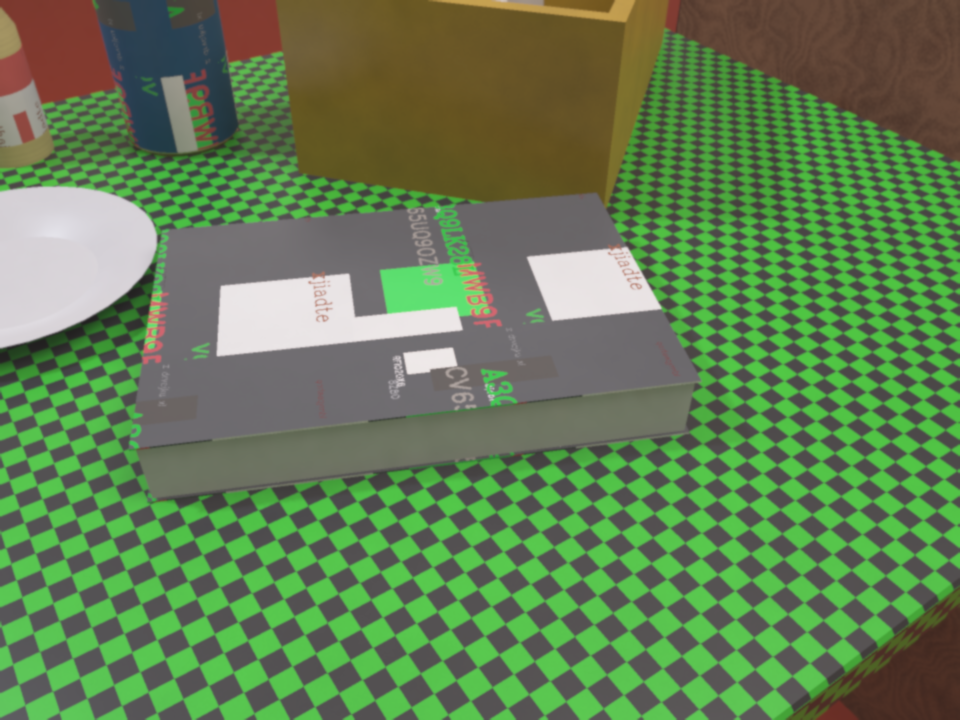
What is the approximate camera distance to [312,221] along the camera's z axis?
1.568 ft

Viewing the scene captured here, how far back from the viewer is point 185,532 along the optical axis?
0.359 metres

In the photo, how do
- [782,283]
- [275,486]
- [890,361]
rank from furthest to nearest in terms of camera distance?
[782,283] > [890,361] > [275,486]

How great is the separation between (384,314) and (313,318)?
0.033m

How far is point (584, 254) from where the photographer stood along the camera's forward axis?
0.457m

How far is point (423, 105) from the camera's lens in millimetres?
527

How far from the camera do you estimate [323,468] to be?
37.9cm

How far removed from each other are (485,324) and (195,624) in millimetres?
177

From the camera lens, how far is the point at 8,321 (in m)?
0.455

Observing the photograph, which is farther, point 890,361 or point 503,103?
point 503,103

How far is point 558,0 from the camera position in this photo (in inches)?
29.72

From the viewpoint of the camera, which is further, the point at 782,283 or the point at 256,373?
the point at 782,283

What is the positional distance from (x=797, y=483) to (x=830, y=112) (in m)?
0.386

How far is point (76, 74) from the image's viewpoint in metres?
2.662

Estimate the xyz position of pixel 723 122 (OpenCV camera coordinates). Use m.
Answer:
(0.176, -0.172, 0.647)

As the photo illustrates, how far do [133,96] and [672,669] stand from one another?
1.556 ft

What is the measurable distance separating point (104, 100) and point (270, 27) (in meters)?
2.516

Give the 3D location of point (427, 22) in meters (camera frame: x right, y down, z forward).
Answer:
(-0.029, -0.187, 0.495)

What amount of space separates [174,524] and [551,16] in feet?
1.040

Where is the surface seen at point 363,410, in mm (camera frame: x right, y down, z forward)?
(-48, 21, 368)

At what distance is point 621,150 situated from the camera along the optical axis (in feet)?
1.902

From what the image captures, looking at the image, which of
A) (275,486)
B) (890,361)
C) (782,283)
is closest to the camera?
(275,486)
